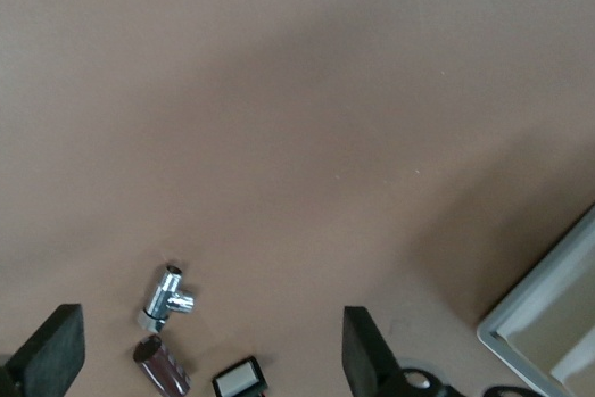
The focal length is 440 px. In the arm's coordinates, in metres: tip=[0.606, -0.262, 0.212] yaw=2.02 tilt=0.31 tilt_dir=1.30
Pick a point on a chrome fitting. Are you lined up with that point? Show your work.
Chrome fitting: at (170, 298)
Spot straight below the gripper: (167, 166)
Gap right in the picture ≈ -0.006 m
Gap up in the picture ≈ -0.116 m
Picture right, in the arm's axes = (cos(yaw), sin(yaw)) = (cos(2.02), sin(2.02)) = (-0.434, 0.901)
Picture up, in the arm's axes = (-sin(yaw), cos(yaw)) = (-0.901, -0.434)
Move = gap right · picture right + gap up · picture up = -0.006 · (-0.434, 0.901) + (-0.116) · (-0.901, -0.434) = (0.107, 0.045) m
Goal = tip + move = (0.606, -0.262) + (0.107, 0.045) = (0.713, -0.217) m
Length of the move = √(0.107² + 0.045²) = 0.116 m
Lined up (within 0.02 m)? 0.116 ≥ 0.02, so no
